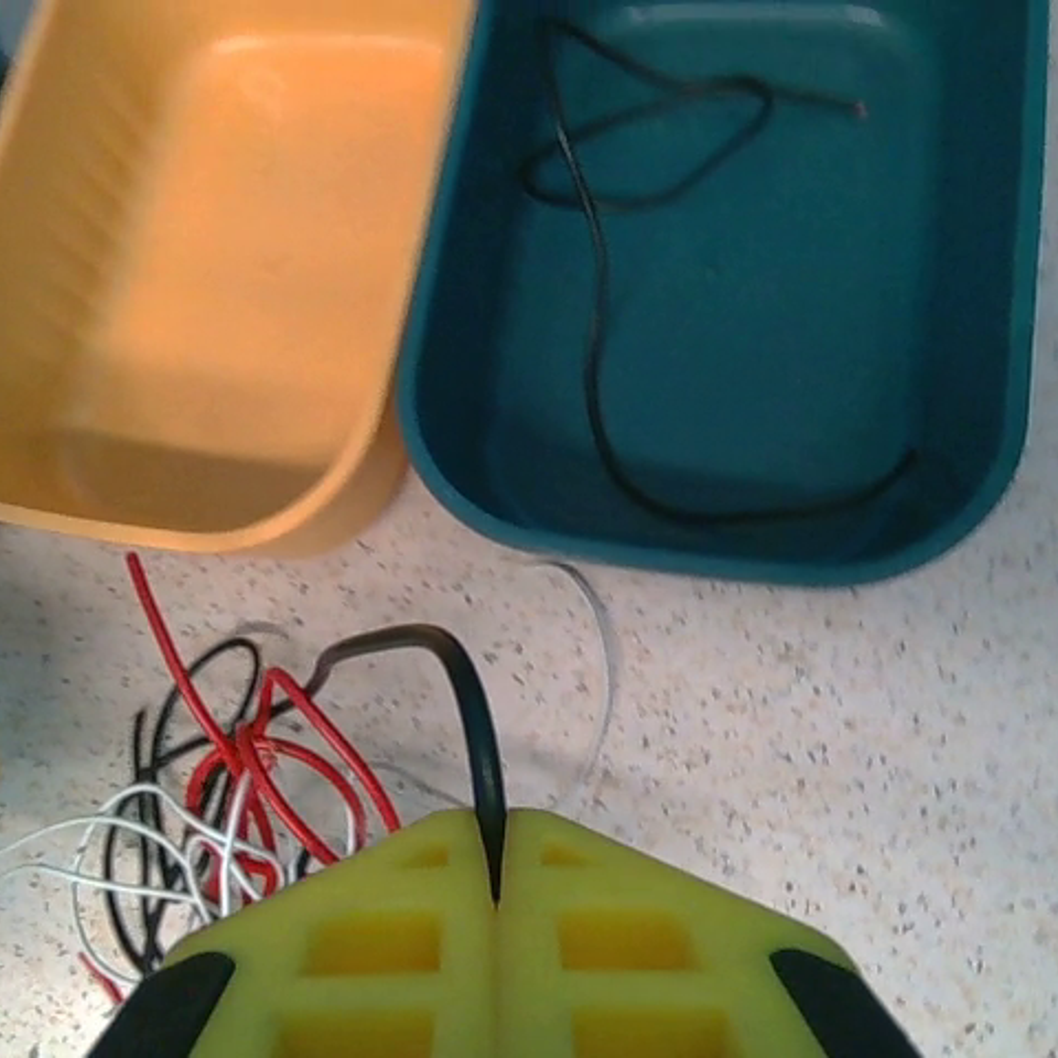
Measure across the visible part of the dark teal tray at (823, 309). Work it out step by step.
Physical size ≈ 16.2 cm
Edge pixels: (424, 263), (1033, 299)
Size in the image = √((1033 − 424)² + (299 − 263)²) = 610 px
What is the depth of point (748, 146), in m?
0.311
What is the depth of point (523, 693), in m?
0.283
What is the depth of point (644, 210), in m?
0.313
